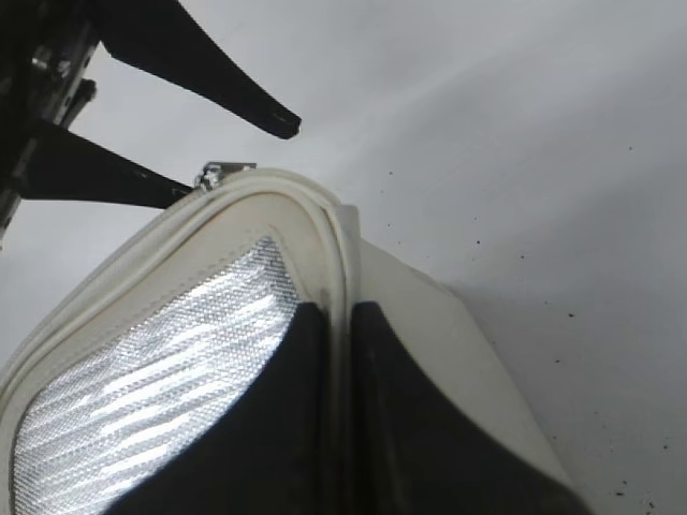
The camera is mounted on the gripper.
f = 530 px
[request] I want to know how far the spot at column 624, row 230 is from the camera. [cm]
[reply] 20.5 cm
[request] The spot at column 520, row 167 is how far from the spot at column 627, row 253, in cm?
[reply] 5.5 cm
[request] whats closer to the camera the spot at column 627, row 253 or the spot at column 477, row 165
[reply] the spot at column 627, row 253
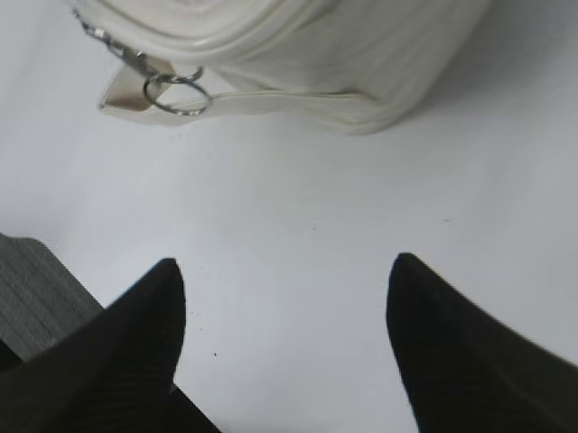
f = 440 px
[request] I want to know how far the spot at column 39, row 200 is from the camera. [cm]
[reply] 35.9 cm
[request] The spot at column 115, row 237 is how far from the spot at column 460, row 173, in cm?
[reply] 23.8 cm
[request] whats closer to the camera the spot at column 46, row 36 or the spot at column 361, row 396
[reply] the spot at column 361, row 396
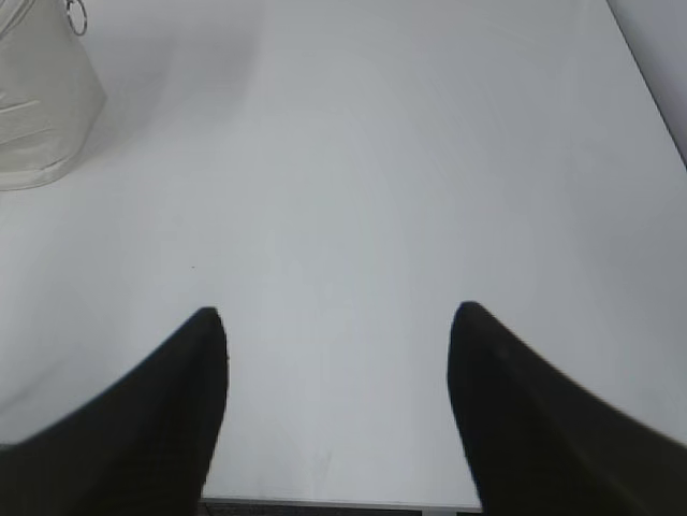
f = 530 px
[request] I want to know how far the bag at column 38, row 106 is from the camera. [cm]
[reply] 37.6 cm
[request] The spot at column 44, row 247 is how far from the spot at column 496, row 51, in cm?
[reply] 41.2 cm
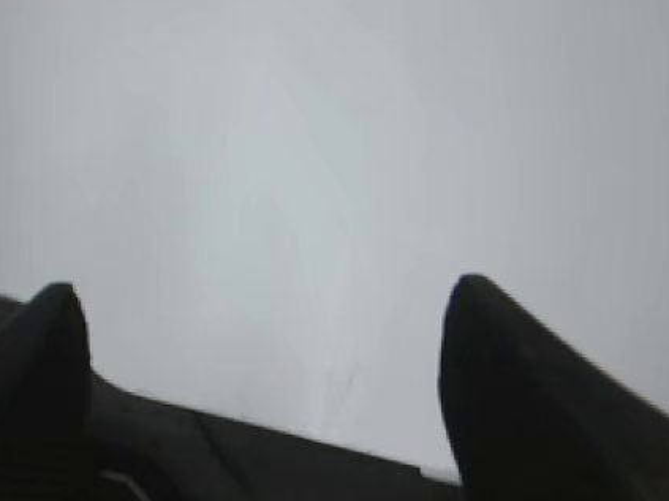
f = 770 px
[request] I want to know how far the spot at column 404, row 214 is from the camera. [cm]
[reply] 32.6 cm
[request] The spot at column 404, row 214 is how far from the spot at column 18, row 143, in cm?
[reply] 16.8 cm
